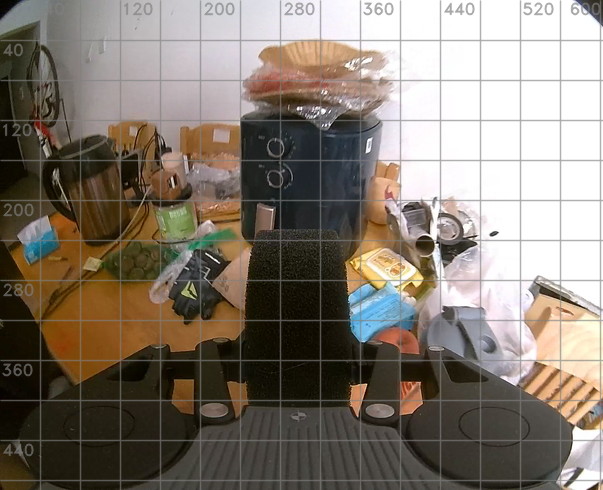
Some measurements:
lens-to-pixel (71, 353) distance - 365mm
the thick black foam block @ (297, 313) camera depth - 95mm
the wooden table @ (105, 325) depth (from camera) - 424mm
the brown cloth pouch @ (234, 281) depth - 479mm
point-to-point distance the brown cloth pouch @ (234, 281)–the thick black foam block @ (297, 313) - 400mm
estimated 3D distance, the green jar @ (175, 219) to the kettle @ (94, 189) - 229mm
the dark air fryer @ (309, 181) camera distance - 443mm
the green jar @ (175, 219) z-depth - 565mm
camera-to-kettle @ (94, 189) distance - 519mm
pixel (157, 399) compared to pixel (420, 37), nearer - Pixel (157, 399)
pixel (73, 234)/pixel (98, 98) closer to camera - Pixel (73, 234)
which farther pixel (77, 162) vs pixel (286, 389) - Pixel (77, 162)
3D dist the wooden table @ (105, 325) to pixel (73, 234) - 407mm
